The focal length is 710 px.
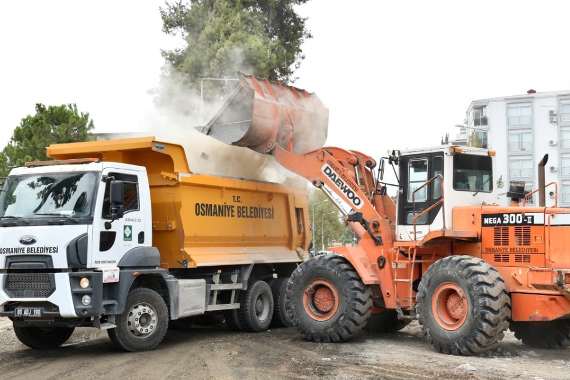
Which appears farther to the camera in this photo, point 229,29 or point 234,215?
point 229,29

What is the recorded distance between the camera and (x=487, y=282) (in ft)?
32.1

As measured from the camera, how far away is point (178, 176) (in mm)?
11499

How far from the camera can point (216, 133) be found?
513 inches

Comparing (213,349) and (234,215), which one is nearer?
(213,349)

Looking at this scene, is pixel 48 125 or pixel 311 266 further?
pixel 48 125

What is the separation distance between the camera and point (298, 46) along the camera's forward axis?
2617 centimetres

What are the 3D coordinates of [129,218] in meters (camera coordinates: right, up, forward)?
(-2.30, -0.42, 10.50)

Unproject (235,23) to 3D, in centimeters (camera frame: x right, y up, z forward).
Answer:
(-164, 555, 2357)

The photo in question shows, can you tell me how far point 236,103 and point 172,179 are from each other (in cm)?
208

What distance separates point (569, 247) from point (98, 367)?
6641 mm

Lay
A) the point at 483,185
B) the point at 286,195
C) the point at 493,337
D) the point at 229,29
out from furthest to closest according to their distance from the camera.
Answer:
the point at 229,29
the point at 286,195
the point at 483,185
the point at 493,337

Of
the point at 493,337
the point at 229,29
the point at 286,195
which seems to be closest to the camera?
the point at 493,337

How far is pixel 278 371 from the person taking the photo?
894cm

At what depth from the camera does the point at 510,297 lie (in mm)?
10196

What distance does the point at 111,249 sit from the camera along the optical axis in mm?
10110

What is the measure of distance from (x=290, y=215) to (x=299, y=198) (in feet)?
1.81

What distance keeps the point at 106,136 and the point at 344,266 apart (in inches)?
606

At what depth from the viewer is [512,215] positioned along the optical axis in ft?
34.5

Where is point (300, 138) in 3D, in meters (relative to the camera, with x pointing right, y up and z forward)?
(0.31, 1.01, 13.86)

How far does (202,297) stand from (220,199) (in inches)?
70.5

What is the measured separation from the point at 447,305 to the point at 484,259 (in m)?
0.98

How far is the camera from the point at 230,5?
24791 millimetres
